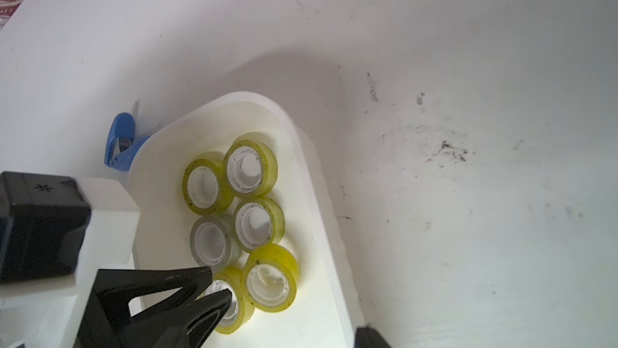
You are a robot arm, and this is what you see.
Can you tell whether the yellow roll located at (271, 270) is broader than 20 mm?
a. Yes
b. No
a
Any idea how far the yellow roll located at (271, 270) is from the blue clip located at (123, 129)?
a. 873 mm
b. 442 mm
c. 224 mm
c
